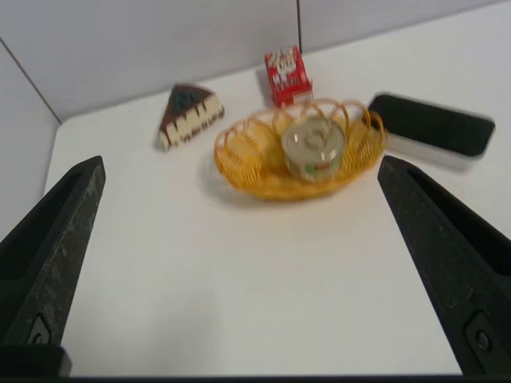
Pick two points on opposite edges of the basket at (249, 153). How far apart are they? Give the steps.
Actual size: about 18.0 cm
Edges: (218, 170), (385, 132)
Size in the image = sqrt((385 - 218)^2 + (170 - 132)^2) = 171 px
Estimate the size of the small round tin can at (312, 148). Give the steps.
Actual size: about 6.4 cm
Edges: (281, 140), (341, 156)
Size in the image = sqrt((341 - 281)^2 + (156 - 140)^2) = 62 px
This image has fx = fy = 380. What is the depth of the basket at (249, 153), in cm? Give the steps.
Depth = focal length * actual size / size in the image = 380 * 18.0 / 171 = 40.0 cm
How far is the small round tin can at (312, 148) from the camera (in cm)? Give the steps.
Depth = focal length * actual size / size in the image = 380 * 6.4 / 62 = 39.2 cm
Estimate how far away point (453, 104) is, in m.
0.457
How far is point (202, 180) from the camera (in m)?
0.472
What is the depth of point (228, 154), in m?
0.429
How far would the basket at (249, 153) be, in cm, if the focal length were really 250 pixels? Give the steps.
Depth = focal length * actual size / size in the image = 250 * 18.0 / 171 = 26.3 cm
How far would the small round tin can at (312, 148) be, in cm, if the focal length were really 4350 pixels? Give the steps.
Depth = focal length * actual size / size in the image = 4350 * 6.4 / 62 = 449.0 cm
